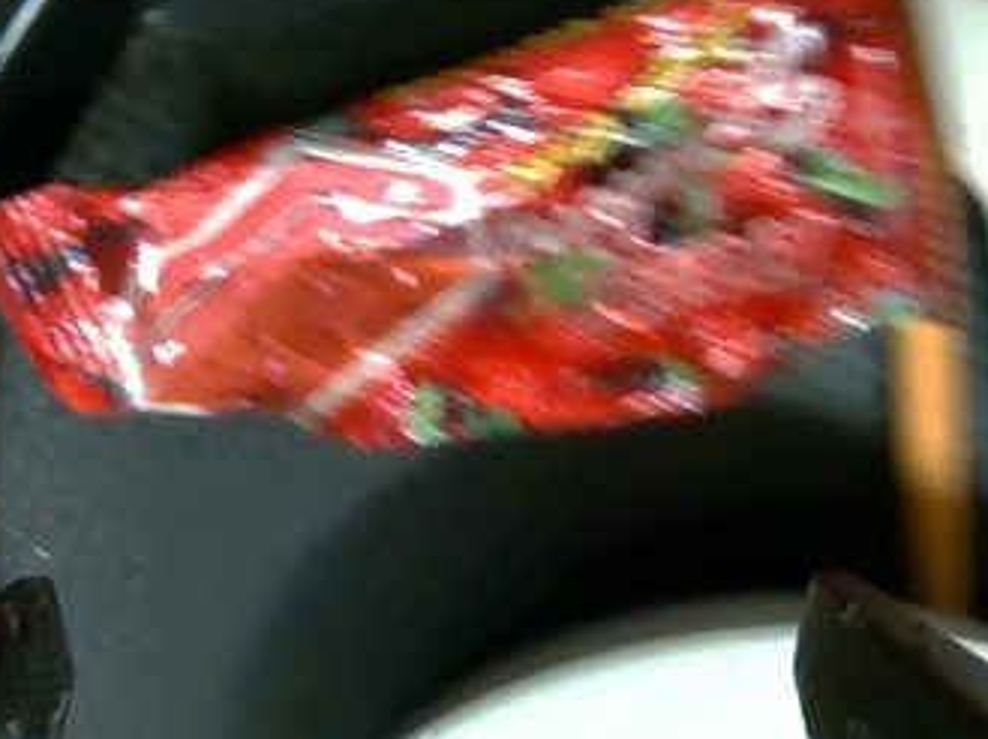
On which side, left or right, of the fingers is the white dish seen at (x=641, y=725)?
right
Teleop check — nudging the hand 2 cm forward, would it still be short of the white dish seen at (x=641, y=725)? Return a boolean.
true
